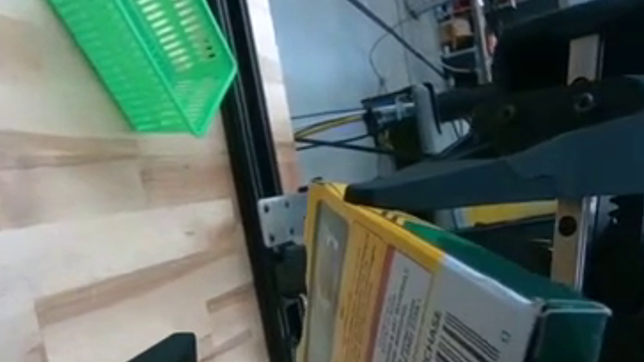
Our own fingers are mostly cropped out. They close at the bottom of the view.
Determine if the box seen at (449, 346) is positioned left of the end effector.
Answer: nope
